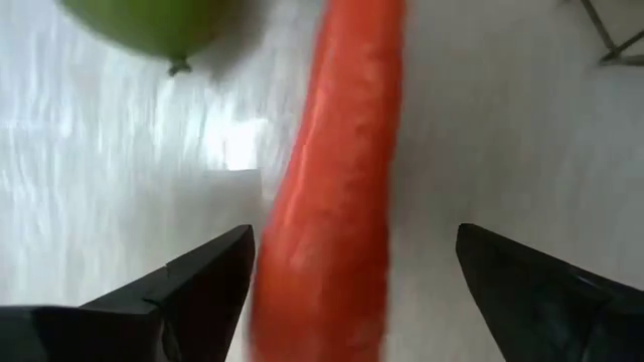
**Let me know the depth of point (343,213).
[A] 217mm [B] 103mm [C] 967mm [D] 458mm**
[B]

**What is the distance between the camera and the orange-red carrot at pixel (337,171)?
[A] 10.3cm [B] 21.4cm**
[A]

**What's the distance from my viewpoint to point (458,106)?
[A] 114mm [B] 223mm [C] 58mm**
[A]

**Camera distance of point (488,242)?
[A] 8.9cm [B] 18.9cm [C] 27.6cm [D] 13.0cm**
[A]

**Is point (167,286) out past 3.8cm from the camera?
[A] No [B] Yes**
[B]

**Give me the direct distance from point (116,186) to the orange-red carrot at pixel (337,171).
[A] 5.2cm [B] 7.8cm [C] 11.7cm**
[B]

